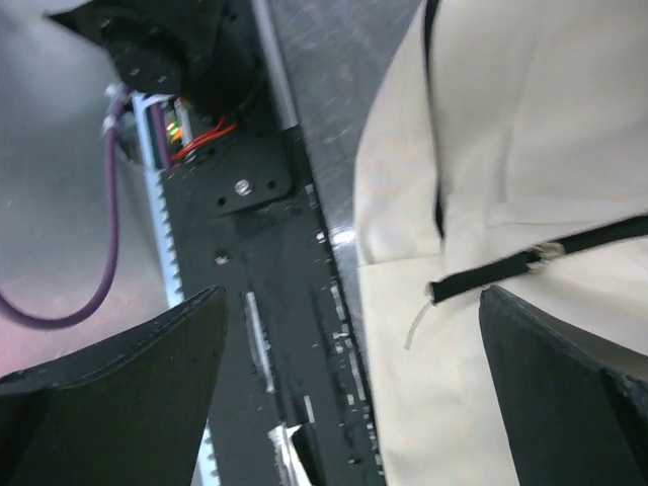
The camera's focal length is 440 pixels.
What's the z-distance of point x=256, y=195 from the camera in meters?
0.320
Is distance camera to point x=125, y=238 smaller than 0.3 meters? (Y/N)
N
Let me check the distance from point x=597, y=368 to point x=563, y=246. Use meters.
0.195
